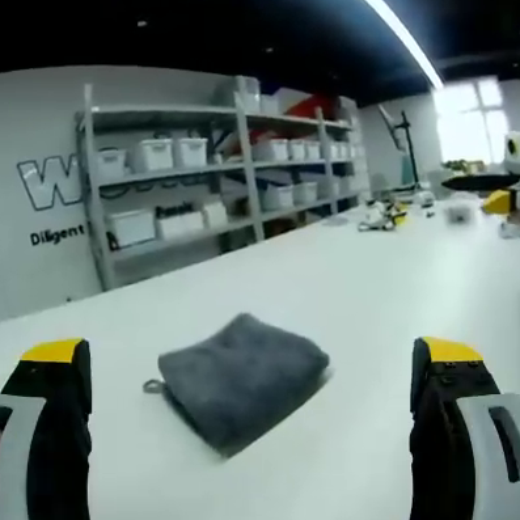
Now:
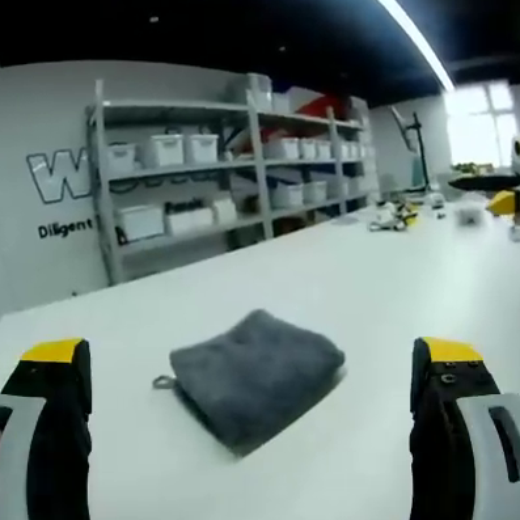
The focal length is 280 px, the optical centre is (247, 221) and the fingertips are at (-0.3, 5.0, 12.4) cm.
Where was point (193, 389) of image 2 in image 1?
[181, 393]
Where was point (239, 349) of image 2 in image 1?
[226, 352]
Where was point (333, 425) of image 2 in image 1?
[319, 426]
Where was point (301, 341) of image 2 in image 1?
[286, 344]
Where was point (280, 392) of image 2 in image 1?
[264, 395]
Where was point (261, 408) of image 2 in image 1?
[246, 411]
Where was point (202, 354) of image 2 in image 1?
[190, 358]
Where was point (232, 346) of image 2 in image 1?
[219, 350]
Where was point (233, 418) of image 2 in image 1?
[222, 420]
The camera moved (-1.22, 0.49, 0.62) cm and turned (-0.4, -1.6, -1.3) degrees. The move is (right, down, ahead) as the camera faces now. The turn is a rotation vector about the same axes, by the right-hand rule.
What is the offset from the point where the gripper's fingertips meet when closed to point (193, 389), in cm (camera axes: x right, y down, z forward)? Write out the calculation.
Match in image 1: (181, 393)
Lens distortion: too large to triangulate
Estimated depth: about 28.1 cm
Right of the camera: about -6.4 cm
Down from the camera: about 19.8 cm
From the fingertips = (right, down, depth) - fingertips = (-6.4, 19.8, 28.1) - (-0.3, 5.0, 12.4) = (-6.1, 14.8, 15.7) cm
Between the fingers? no
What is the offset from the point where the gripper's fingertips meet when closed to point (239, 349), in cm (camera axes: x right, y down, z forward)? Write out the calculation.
Match in image 1: (226, 352)
Lens distortion: too large to triangulate
Estimated depth: about 35.3 cm
Right of the camera: about -1.2 cm
Down from the camera: about 17.4 cm
From the fingertips = (right, down, depth) - fingertips = (-1.2, 17.4, 35.3) - (-0.3, 5.0, 12.4) = (-0.9, 12.4, 22.9) cm
Between the fingers? no
